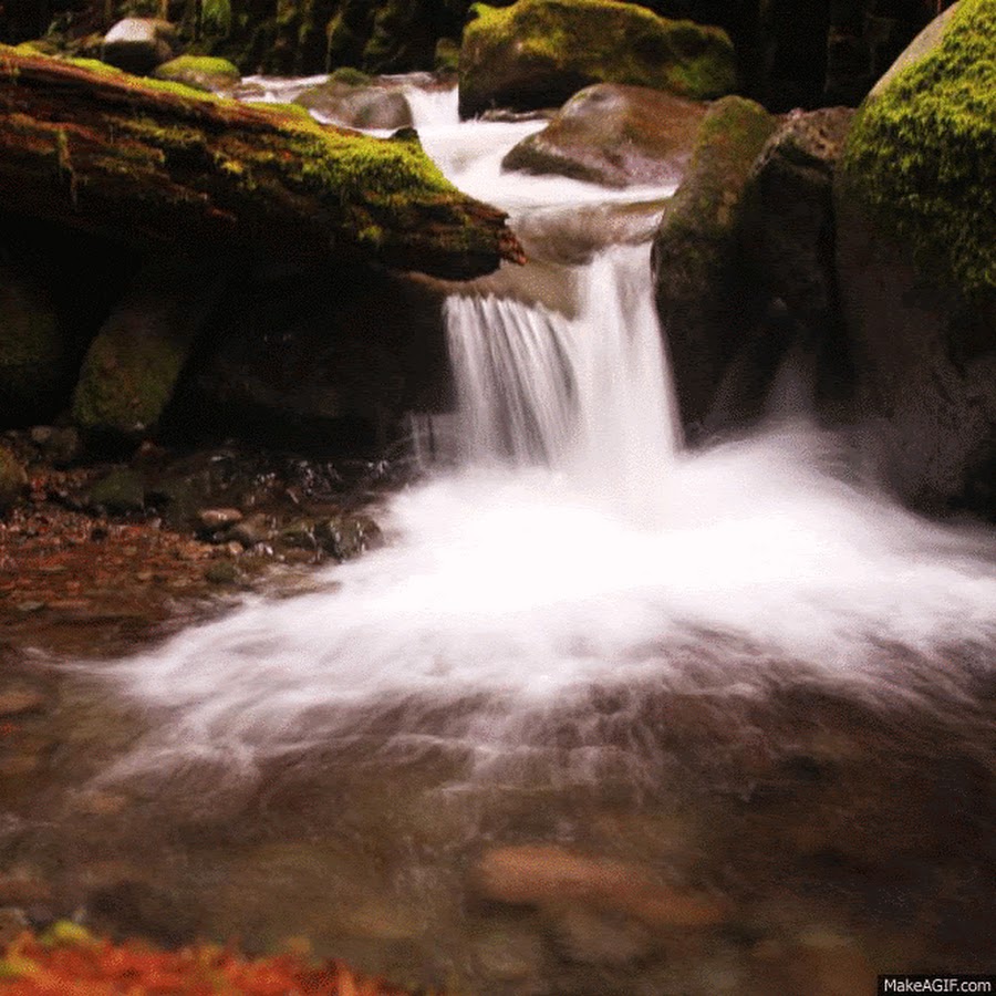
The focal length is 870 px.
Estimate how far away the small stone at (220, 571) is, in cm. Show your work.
Endpoints: (205, 573), (239, 573)
Real size ≈ 19.3 cm
Size in the image = 239 − 205 = 34 px
Depth = focal length × real size ÷ size in the image = 870 × 19.3 ÷ 34 = 493.9 cm
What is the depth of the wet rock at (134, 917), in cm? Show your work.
Endpoints: (84, 904), (198, 923)
Real size ≈ 27.4 cm
Size in the image = √((198 − 84)² + (923 − 904)²) = 116 px
Depth = focal length × real size ÷ size in the image = 870 × 27.4 ÷ 116 = 205.5 cm
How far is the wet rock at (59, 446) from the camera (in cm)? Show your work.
Endpoints: (31, 442), (81, 442)
Real size ≈ 35.0 cm
Size in the image = 81 − 31 = 50 px
Depth = focal length × real size ÷ size in the image = 870 × 35.0 ÷ 50 = 609.0 cm
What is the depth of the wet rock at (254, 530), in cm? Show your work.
Endpoints: (227, 536), (274, 520)
Real size ≈ 31.2 cm
Size in the image = √((274 − 227)² + (536 − 520)²) = 50 px
Depth = focal length × real size ÷ size in the image = 870 × 31.2 ÷ 50 = 542.9 cm
